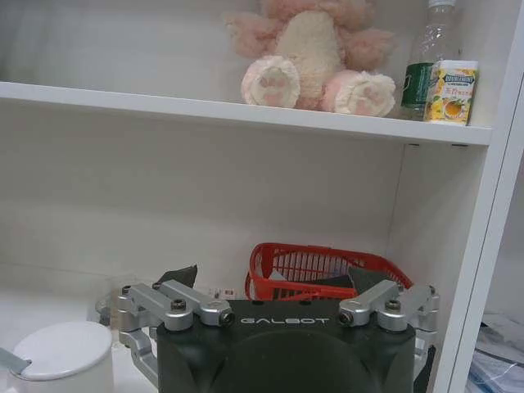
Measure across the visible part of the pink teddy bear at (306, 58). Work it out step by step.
Actual size: about 20.1 cm
Opposite edges: (249, 58), (386, 58)
Size in the image = 386 - 249 = 137 px
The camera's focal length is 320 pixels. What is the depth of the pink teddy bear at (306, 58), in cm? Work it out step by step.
Distance from the camera = focal length * actual size / size in the image = 320 * 20.1 / 137 = 46.9 cm
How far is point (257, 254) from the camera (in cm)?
57.4
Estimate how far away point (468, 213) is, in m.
0.37
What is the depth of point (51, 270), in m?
0.66
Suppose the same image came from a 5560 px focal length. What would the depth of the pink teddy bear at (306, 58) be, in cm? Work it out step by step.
Distance from the camera = focal length * actual size / size in the image = 5560 * 20.1 / 137 = 815.7 cm
